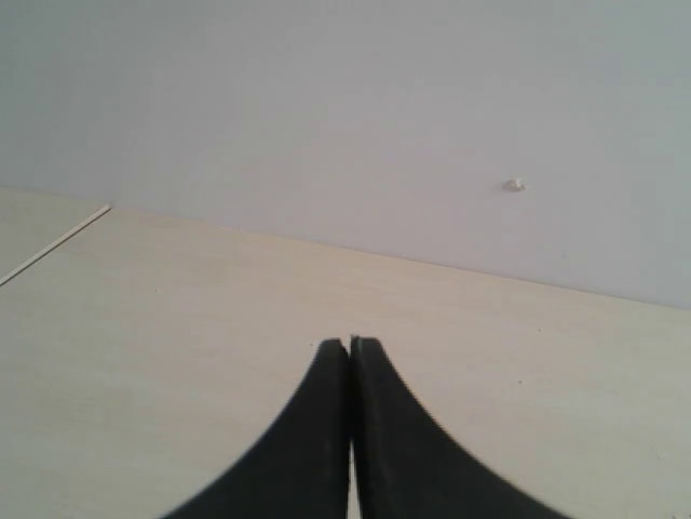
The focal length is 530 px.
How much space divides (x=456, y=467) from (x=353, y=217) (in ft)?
2.051

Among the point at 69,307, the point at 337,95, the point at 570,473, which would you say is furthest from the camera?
the point at 337,95

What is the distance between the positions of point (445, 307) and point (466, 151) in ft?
0.603

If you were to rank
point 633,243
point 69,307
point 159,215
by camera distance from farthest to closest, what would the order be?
point 159,215, point 633,243, point 69,307

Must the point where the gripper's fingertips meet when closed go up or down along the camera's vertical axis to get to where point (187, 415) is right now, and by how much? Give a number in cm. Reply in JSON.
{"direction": "down", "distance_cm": 10.7}

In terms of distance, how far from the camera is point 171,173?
693 millimetres

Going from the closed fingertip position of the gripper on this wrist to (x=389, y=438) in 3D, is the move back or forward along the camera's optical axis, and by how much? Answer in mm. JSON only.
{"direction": "back", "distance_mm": 43}

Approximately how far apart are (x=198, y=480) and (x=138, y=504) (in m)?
0.039

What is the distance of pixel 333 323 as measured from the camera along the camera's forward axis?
1.811 feet

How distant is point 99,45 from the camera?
2.027ft

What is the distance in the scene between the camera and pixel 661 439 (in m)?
0.464

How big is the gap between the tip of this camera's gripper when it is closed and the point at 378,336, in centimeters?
43.1

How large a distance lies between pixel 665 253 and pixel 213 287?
21.50 inches

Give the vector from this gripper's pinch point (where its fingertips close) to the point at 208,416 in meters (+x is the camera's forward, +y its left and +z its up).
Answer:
(0.295, 0.106, -0.108)

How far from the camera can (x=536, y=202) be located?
648 millimetres

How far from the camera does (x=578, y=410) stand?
1.585 ft

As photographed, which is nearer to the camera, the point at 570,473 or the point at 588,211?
the point at 570,473

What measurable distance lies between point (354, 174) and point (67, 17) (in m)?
0.370

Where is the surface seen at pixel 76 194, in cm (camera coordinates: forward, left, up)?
(72.9, 36.4, 5.6)

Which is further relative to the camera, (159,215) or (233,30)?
(159,215)

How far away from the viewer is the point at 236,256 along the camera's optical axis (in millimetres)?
656

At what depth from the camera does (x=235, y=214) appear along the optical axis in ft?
2.337

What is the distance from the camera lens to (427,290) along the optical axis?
64.8cm

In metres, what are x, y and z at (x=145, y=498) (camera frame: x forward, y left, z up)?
(0.343, 0.127, -0.168)

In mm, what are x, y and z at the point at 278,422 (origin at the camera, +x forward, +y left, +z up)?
(83, 10, -29)

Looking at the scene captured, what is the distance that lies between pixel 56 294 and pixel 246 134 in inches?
10.75
